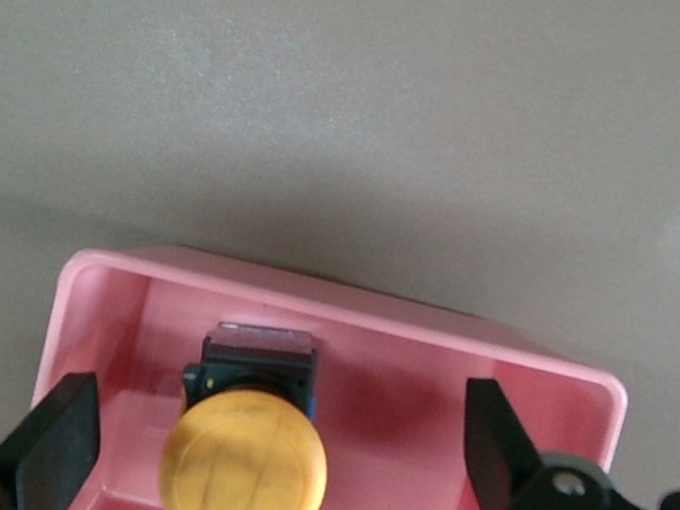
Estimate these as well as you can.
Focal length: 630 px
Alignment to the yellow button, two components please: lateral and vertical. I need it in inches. Left 0.3 in, then down 0.2 in
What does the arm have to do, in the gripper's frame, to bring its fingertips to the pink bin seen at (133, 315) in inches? Left 2.1 in, then up 0.2 in, then forward 1.8 in
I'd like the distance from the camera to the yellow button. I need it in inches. About 5.5 in
